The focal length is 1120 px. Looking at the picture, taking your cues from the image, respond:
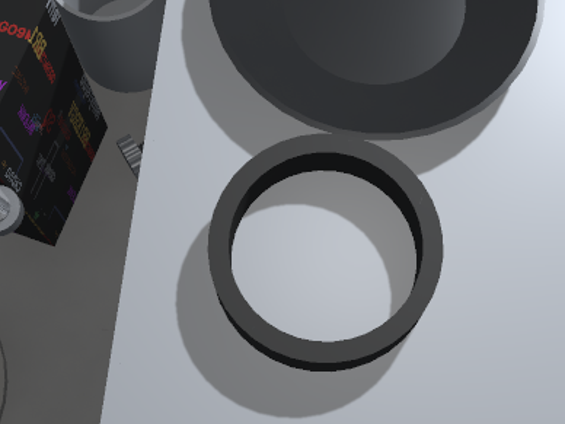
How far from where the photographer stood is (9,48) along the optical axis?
1.889ft

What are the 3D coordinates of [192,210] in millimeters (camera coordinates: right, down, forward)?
(-37, -1, 468)

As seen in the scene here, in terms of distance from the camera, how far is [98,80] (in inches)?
30.48

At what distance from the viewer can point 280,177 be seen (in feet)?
1.53

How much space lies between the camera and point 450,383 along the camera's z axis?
0.45 metres

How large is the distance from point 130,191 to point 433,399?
0.36 meters

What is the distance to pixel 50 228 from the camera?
725 millimetres

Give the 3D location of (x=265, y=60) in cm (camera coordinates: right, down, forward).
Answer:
(-0.7, -6.4, 47.1)

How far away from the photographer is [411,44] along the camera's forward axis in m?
0.48

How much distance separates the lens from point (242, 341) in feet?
1.49

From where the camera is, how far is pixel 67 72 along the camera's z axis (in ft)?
2.14

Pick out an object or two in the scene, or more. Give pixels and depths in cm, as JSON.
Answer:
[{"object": "box", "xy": [13, 104], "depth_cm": 58.7}]
